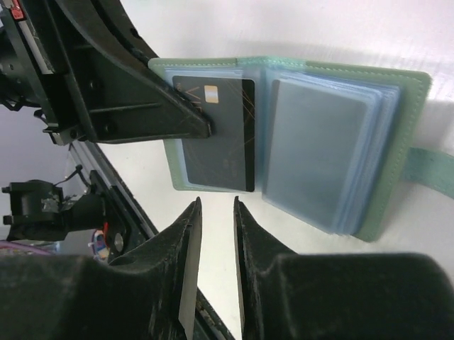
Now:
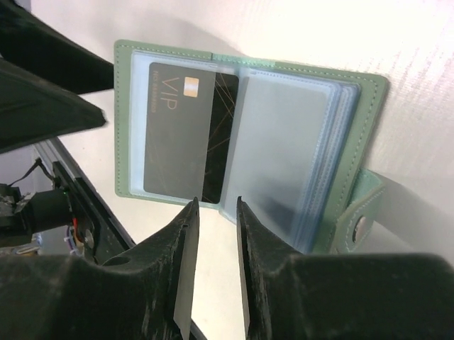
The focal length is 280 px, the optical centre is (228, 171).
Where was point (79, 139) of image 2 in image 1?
[123, 150]
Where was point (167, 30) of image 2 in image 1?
hidden
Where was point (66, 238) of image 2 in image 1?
[90, 243]
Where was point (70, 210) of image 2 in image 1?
[104, 214]
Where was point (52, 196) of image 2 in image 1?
[89, 200]
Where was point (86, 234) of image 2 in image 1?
[116, 237]
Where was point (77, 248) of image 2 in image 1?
[101, 253]
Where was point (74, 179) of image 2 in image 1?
[109, 187]
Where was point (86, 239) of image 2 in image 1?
[116, 243]
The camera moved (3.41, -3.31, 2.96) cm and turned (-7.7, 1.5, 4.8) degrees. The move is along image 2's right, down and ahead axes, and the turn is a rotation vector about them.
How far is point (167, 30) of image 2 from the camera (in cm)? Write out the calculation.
Match in image 1: hidden, so can't triangulate
Depth ≈ 21.7 cm
